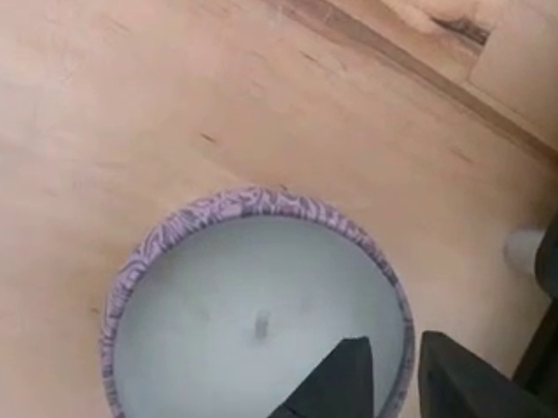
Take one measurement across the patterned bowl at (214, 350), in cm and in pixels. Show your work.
True span ≈ 7.6 cm
Opposite edges: (102, 348), (404, 300)
Apparent span = √((404 - 102)² + (348 - 300)²) = 306 px
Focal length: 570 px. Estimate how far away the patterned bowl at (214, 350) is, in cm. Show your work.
Depth = focal length × true span / apparent span = 570 × 7.6 / 306 = 14.2 cm
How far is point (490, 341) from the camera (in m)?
0.158
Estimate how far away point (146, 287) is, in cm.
13.6
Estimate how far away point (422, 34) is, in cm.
13.9
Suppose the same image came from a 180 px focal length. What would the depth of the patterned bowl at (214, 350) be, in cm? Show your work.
Depth = focal length × true span / apparent span = 180 × 7.6 / 306 = 4.5 cm
